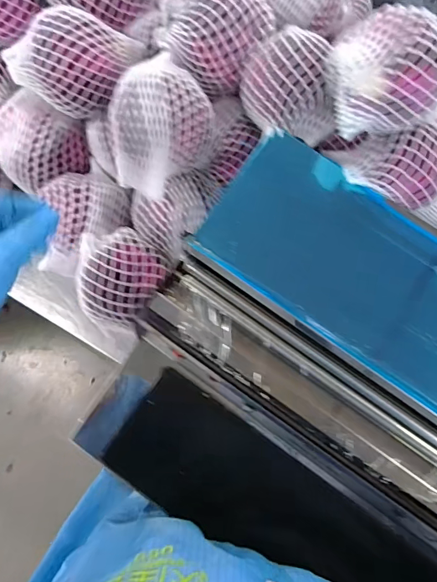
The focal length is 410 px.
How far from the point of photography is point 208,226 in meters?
0.514

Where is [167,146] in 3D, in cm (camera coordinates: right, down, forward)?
(-5.2, -16.3, 46.8)

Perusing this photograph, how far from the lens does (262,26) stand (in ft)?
1.592

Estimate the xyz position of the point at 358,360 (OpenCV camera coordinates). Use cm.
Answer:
(15.3, 7.3, 42.9)

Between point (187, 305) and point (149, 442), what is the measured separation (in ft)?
0.580

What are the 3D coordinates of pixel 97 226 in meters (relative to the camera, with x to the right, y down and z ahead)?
(-0.148, -0.085, 0.555)

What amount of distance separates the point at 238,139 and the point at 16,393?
3.957 feet

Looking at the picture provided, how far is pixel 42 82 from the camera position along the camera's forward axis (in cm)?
51.9

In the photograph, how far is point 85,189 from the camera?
0.547m

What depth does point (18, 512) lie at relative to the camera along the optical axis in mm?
1347

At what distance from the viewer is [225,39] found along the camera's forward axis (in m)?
0.480

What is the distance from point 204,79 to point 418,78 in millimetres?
263

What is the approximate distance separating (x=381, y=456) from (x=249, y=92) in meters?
0.435

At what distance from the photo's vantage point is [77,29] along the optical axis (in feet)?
1.626

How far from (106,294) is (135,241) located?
3.02 inches

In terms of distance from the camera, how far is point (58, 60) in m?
0.497

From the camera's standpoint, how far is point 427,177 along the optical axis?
1.433 ft
